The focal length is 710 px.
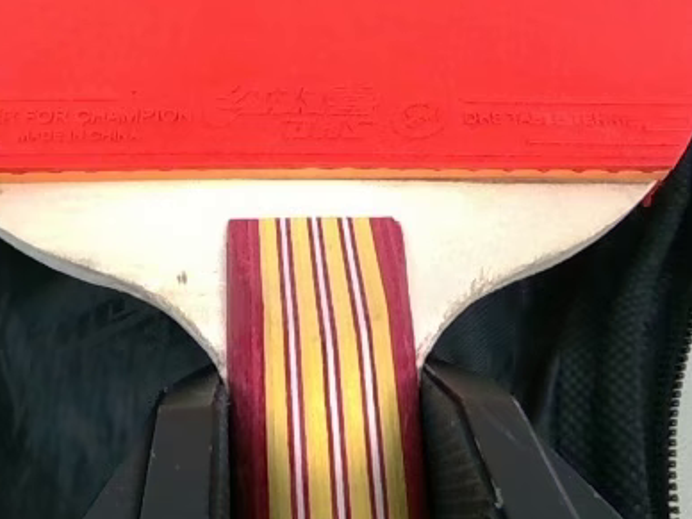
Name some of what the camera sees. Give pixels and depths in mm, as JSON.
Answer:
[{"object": "table tennis paddle", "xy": [295, 54], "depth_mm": 111}]

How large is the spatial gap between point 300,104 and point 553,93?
41mm

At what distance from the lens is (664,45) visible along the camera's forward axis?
0.128 meters

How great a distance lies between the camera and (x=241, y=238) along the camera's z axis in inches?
3.91

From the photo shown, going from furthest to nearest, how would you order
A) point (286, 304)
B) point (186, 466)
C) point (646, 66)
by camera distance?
point (646, 66) > point (286, 304) > point (186, 466)

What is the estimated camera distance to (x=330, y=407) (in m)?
0.082

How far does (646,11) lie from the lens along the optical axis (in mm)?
128

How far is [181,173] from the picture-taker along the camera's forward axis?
10.6 cm

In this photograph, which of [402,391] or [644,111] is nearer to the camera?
[402,391]

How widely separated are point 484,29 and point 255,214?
0.156 ft

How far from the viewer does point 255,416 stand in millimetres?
83

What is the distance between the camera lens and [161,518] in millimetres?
60

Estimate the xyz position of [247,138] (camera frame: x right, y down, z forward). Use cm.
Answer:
(-1.5, -1.9, 10.9)

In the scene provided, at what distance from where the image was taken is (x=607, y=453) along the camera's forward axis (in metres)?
0.124

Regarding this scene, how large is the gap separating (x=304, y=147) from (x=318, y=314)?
0.032 meters

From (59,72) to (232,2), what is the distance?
0.095 ft

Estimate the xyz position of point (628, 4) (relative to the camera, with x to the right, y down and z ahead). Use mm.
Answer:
(47, -42, 126)

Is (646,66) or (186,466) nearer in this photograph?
(186,466)
